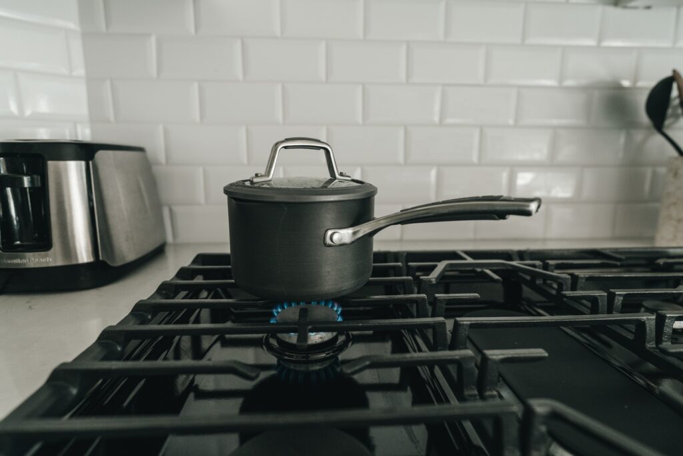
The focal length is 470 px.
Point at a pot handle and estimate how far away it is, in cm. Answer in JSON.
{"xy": [440, 215], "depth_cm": 48.3}
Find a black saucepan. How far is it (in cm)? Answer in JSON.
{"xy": [324, 228], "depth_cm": 50.2}
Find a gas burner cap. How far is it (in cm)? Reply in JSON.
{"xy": [307, 352], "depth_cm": 51.8}
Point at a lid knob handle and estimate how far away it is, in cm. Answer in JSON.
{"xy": [299, 145], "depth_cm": 58.3}
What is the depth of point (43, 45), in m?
0.80
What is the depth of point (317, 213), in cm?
49.9
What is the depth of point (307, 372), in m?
0.52
